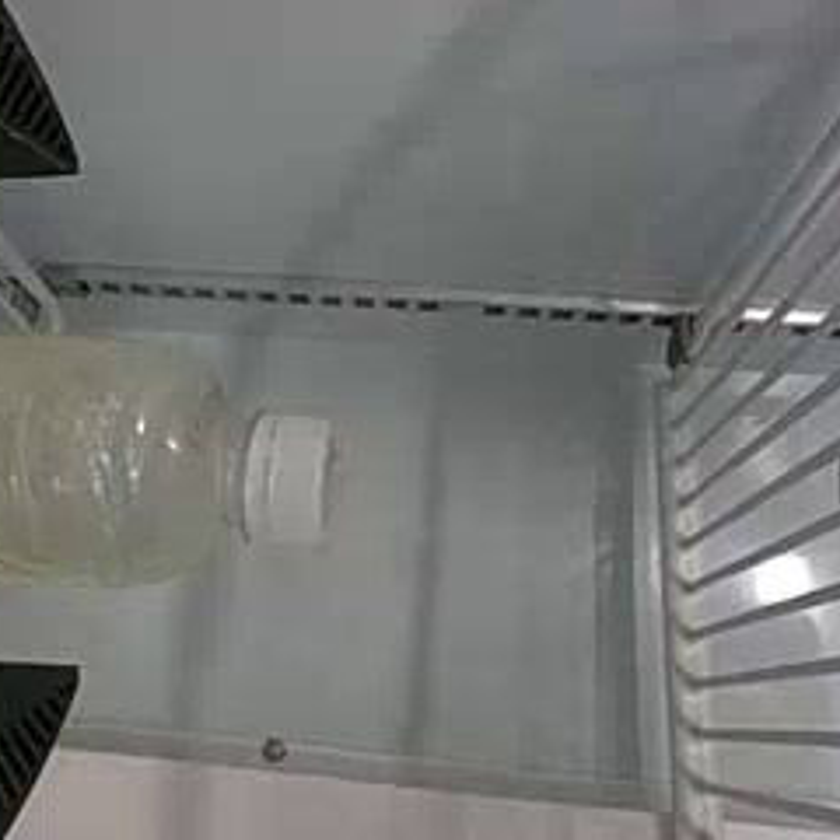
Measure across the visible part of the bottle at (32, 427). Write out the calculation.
Actual span ≈ 5.2 cm
Opposite edges: (26, 575), (37, 338)
Span in pixels = √((37 - 26)² + (575 - 338)²) = 237 px
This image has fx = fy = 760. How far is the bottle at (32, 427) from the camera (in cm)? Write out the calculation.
Distance from the camera = focal length · actual span / span in pixels = 760 · 5.2 / 237 = 16.7 cm
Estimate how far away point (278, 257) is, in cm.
31.0
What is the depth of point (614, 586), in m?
0.323
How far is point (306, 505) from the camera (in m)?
0.166
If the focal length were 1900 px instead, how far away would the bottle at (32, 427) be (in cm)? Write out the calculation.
Distance from the camera = focal length · actual span / span in pixels = 1900 · 5.2 / 237 = 41.7 cm
